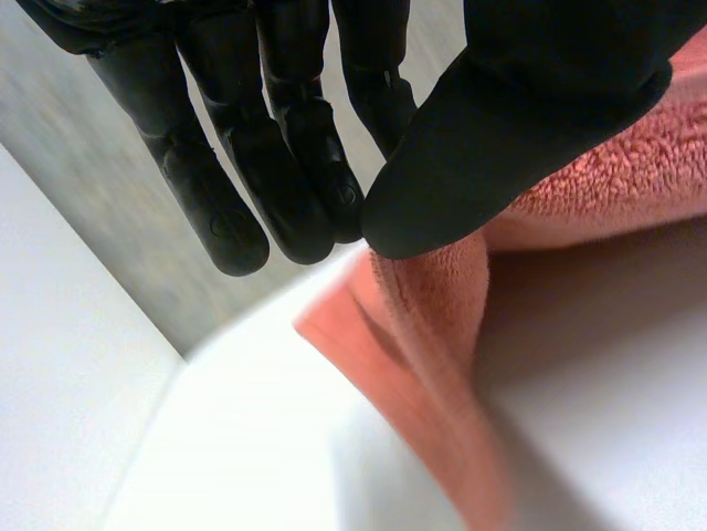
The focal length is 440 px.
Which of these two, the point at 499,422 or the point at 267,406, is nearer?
the point at 499,422

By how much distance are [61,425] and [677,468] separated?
455 mm

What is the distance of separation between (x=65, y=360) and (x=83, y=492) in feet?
0.458

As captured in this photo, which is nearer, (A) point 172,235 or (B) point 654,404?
(B) point 654,404

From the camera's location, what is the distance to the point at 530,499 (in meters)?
0.167

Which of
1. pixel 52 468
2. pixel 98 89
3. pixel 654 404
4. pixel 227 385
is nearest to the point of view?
pixel 654 404

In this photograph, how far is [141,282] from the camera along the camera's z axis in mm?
648

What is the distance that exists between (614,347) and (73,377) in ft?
1.571

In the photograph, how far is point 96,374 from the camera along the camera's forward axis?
1.553 ft

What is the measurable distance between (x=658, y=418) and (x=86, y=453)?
0.448 meters

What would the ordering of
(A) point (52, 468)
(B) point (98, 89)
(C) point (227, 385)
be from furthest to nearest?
(B) point (98, 89)
(C) point (227, 385)
(A) point (52, 468)

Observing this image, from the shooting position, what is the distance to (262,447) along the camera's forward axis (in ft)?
1.046

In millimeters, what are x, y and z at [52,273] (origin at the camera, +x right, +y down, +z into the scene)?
(-356, 5, 506)

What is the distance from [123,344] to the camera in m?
0.551

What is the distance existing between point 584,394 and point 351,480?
5.03 inches

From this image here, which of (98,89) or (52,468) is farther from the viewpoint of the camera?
(98,89)

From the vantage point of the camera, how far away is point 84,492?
37.1 cm

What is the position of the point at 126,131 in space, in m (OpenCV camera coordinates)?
(-0.315, -0.191, 0.594)

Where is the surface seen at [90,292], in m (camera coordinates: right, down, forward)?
(-0.339, 0.030, 0.552)

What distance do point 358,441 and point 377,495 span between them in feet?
0.150

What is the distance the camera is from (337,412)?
30.0 centimetres

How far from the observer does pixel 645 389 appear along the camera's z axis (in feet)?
0.585

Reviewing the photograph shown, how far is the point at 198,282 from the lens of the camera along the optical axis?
0.662 m
